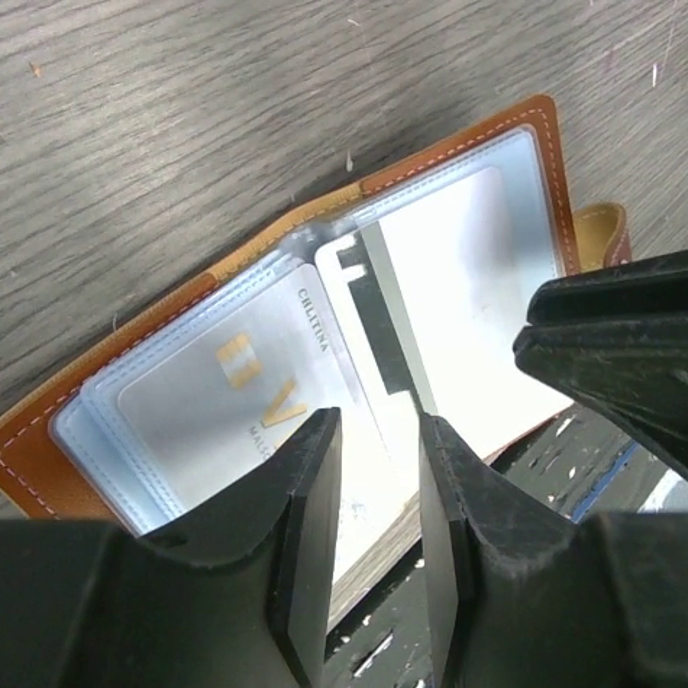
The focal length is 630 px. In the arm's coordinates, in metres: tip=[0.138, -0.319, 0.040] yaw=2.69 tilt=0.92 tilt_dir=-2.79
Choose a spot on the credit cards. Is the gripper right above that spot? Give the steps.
Credit cards: pixel (223, 393)
Spot straight below the gripper: (332, 408)
Error right in the picture: about -0.028 m
Error up in the picture: about 0.011 m
Picture right, in the arm's axes = (cos(yaw), sin(yaw)) = (cos(2.69), sin(2.69)) = (-0.900, 0.436)
Picture up, in the arm's axes = (-sin(yaw), cos(yaw)) = (-0.436, -0.900)
Move = error right * picture right + error up * picture up = -0.028 * (-0.900, 0.436) + 0.011 * (-0.436, -0.900) = (0.020, -0.022) m
New position = tip + move = (0.138, -0.319) + (0.020, -0.022) = (0.158, -0.341) m
Distance to move = sqrt(0.020^2 + (-0.022)^2) = 0.030 m
Lined up (within 0.02 m)? 0.030 >= 0.02, so no
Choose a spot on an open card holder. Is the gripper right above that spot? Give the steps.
Open card holder: pixel (470, 149)
Spot straight below the gripper: (332, 408)
Error right in the picture: about 0.034 m
Error up in the picture: about 0.064 m
Picture right, in the arm's axes = (cos(yaw), sin(yaw)) = (cos(2.69), sin(2.69)) = (-0.900, 0.436)
Picture up, in the arm's axes = (-sin(yaw), cos(yaw)) = (-0.436, -0.900)
Move = error right * picture right + error up * picture up = 0.034 * (-0.900, 0.436) + 0.064 * (-0.436, -0.900) = (-0.059, -0.043) m
New position = tip + move = (0.138, -0.319) + (-0.059, -0.043) = (0.079, -0.362) m
Distance to move = sqrt((-0.059)^2 + (-0.043)^2) = 0.073 m
Lined up (within 0.02 m)? 0.073 >= 0.02, so no
